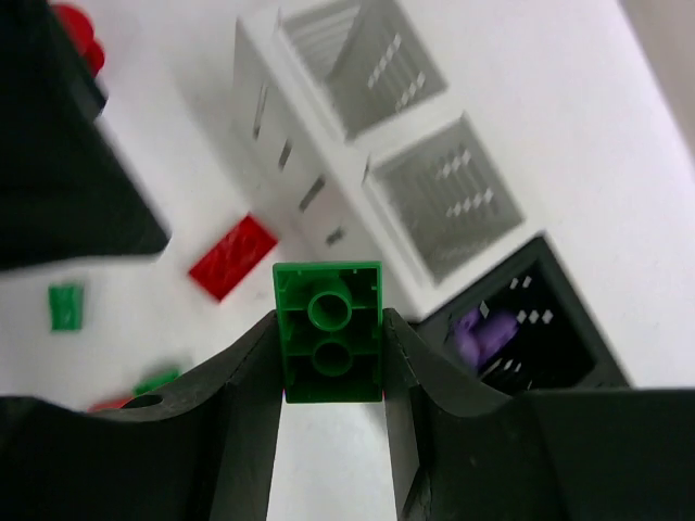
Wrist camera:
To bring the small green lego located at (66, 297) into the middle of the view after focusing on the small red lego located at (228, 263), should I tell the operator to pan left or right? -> left
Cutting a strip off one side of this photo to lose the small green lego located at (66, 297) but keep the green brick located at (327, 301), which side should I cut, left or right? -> left
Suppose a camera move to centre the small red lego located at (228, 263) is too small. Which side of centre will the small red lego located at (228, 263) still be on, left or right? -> left
